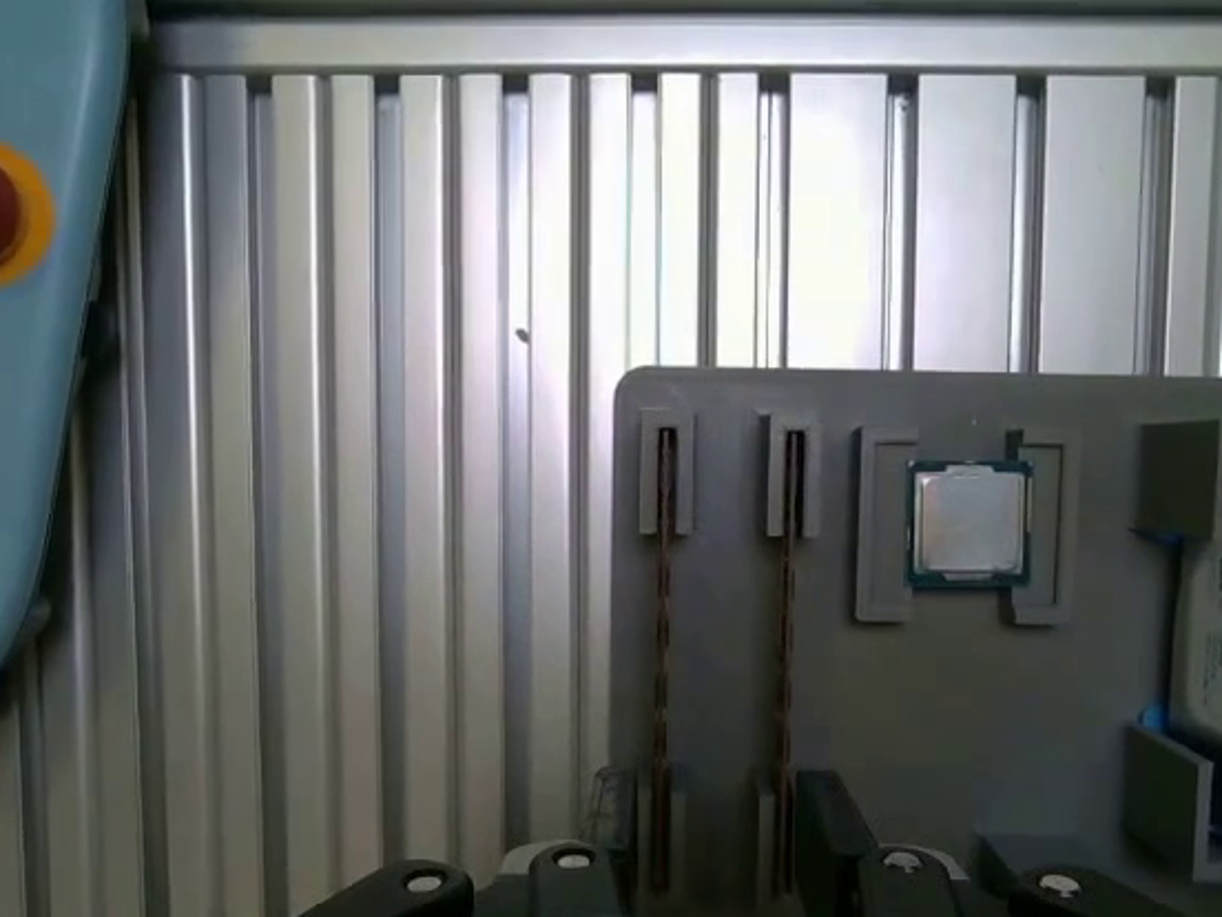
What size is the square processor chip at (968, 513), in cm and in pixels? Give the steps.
Real size: about 3.6 cm
Endpoints: (968, 464), (968, 585)
Size in the image = 585 - 464 = 121 px
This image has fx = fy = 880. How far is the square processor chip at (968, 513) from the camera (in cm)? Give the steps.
Depth = focal length * real size / size in the image = 880 * 3.6 / 121 = 26.2 cm
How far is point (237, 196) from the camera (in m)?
0.272
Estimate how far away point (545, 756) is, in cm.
28.0
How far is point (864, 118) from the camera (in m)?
0.267
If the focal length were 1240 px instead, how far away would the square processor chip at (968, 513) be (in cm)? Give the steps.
Depth = focal length * real size / size in the image = 1240 * 3.6 / 121 = 36.9 cm
